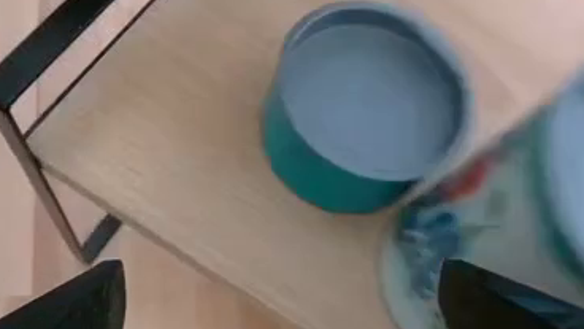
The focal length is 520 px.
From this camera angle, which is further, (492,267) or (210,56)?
(210,56)

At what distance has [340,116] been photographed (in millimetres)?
170

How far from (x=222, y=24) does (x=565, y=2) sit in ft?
0.52

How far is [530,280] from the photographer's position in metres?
0.12

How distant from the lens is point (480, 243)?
0.14 metres

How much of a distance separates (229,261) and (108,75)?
0.08 m

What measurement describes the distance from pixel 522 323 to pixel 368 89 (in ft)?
0.35

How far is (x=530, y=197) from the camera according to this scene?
118mm

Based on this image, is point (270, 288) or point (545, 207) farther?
point (270, 288)

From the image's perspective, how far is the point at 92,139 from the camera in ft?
0.57

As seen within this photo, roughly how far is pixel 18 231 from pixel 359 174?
0.756 ft

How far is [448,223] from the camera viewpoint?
0.15m

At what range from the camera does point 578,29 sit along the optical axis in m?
0.24

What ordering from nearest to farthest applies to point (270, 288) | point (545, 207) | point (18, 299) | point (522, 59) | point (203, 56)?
point (545, 207) < point (270, 288) < point (203, 56) < point (522, 59) < point (18, 299)

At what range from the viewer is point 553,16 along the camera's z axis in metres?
0.24

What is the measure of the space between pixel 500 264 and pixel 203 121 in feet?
0.35

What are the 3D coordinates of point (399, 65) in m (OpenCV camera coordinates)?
(0.036, -0.034, 0.183)

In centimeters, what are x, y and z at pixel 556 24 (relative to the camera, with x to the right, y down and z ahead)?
(11.6, -6.2, 24.3)

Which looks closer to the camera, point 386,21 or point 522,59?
point 386,21

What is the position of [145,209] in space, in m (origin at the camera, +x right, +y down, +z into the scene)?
(-0.049, 0.015, 0.167)

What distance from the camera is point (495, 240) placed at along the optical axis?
13.0cm

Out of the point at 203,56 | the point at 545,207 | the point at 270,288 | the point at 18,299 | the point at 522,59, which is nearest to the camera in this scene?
the point at 545,207

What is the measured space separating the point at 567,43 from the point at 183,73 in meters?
0.17
